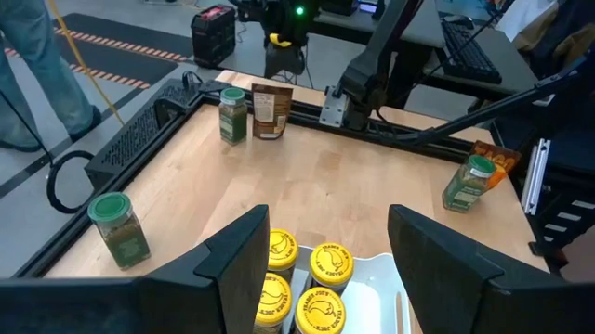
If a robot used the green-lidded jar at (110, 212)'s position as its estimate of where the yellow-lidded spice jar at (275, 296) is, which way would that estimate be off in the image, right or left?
Left.

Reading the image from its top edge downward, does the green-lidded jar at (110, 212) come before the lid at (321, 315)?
Yes.

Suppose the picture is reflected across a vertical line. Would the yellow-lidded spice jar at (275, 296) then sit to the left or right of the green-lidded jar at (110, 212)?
Left.

